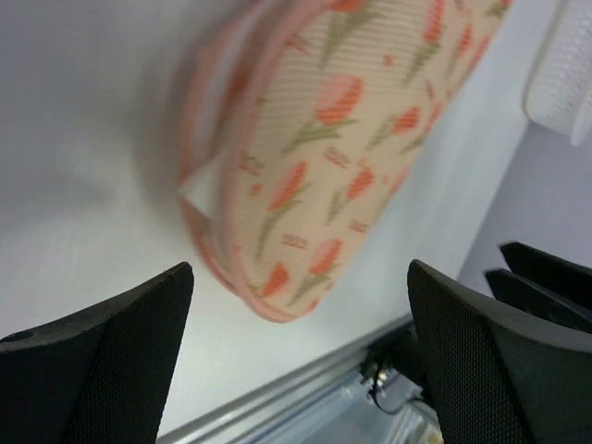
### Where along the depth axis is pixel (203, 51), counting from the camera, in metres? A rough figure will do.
0.16

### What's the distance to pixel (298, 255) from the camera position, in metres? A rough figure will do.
0.20

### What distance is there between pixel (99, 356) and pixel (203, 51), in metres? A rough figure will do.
0.13

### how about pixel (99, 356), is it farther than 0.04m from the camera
yes

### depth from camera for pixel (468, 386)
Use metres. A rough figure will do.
0.09

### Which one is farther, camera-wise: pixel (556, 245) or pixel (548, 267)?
pixel (556, 245)

